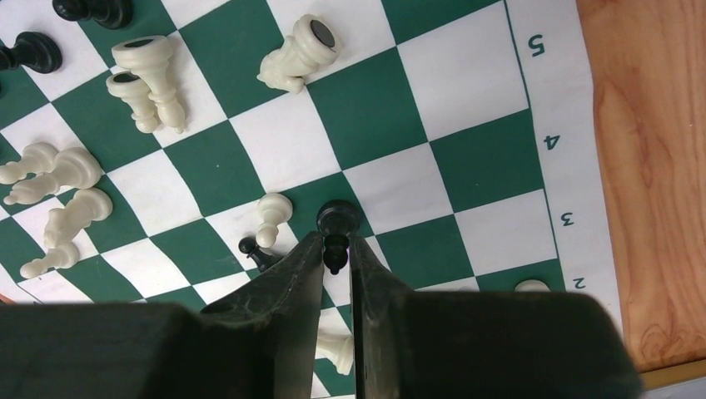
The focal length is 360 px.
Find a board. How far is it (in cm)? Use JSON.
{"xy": [435, 130], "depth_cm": 13.9}
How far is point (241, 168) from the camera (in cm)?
15.9
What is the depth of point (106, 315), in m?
0.033
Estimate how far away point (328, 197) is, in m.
0.160
